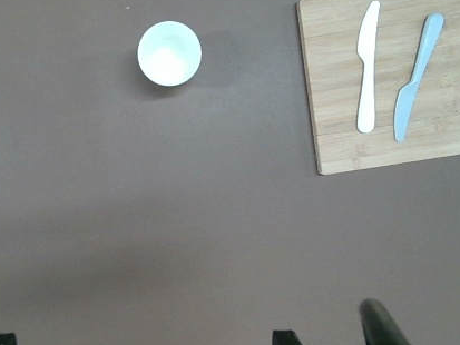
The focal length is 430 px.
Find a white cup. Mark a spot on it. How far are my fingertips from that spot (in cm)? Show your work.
Where the fingertips would meet: pixel (144, 337), depth ≈ 16.4 cm
White cup: pixel (168, 48), depth ≈ 54.8 cm
Ahead = object depth − fingertip depth = 54.8 − 16.4 = 38.4 cm
Right of the fingertips ≈ 0.5 cm
Down from the fingertips ≈ -22.9 cm
Total distance = √(ahead² + right² + down²) = √(38.4² + 0.5² + (-22.9)²) = 44.7 cm
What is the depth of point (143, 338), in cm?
63.6
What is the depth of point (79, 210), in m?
0.620
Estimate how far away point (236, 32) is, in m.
0.589
